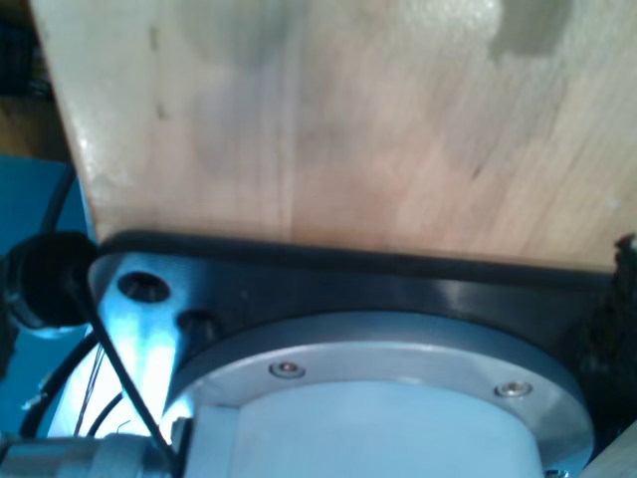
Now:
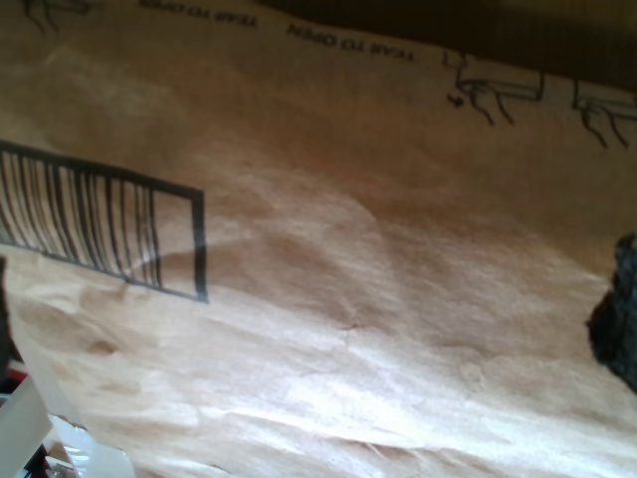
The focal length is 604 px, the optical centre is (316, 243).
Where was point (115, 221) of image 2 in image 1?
out of view
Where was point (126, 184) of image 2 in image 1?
out of view
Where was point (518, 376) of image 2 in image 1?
out of view
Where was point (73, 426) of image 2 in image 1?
out of view
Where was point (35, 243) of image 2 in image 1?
out of view
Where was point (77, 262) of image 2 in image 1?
out of view
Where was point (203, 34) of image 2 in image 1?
out of view
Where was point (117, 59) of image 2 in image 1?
out of view
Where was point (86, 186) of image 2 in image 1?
out of view
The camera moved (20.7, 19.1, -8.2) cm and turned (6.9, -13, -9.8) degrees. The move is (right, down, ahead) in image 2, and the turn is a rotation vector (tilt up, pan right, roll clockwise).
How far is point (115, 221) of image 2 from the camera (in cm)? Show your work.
Same point in image 1: out of view, so can't triangulate
Estimated depth ≈ 15.2 cm
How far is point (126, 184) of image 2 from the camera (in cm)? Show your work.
Same point in image 1: out of view, so can't triangulate
Estimated depth ≈ 14.5 cm
